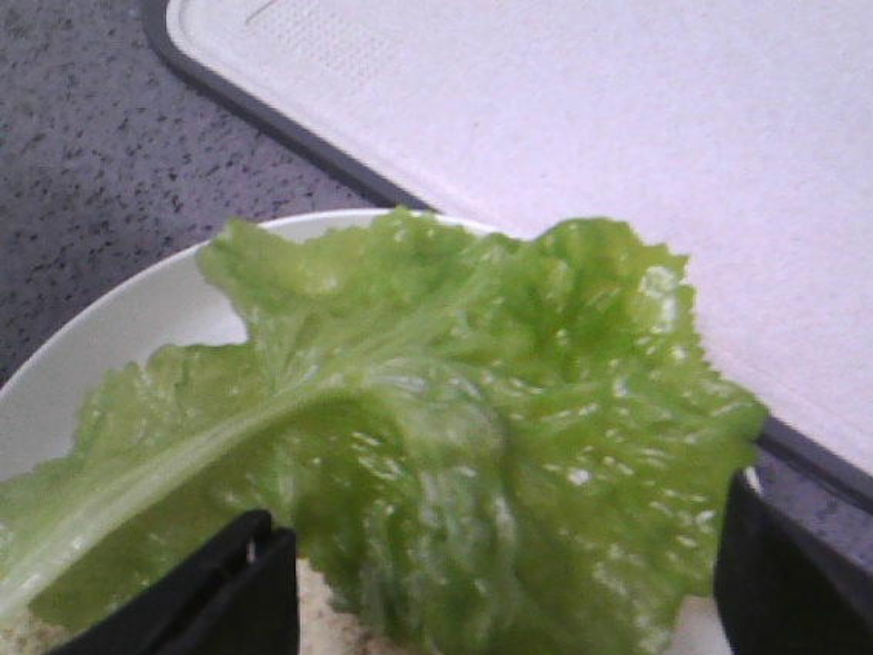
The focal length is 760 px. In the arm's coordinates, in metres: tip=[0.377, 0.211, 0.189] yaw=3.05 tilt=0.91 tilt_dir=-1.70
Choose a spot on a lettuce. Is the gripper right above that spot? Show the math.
Lettuce: pixel (490, 427)
Where the gripper would land: (504, 590)
Error right in the picture ≈ -0.003 m
Error up in the picture ≈ 0.028 m
Picture right, in the arm's axes = (cos(yaw), sin(yaw)) = (cos(3.05), sin(3.05)) = (-0.996, 0.091)
Picture up, in the arm's axes = (-sin(yaw), cos(yaw)) = (-0.091, -0.996)
Move = error right × picture right + error up × picture up = -0.003 × (-0.996, 0.091) + 0.028 × (-0.091, -0.996) = (0.000, -0.028) m
Target = tip + move = (0.377, 0.211) + (0.000, -0.028) = (0.377, 0.183) m
Distance to move = √(0.000² + (-0.028)²) = 0.028 m
Lined up (within 0.02 m)? 0.028 ≥ 0.02, so no
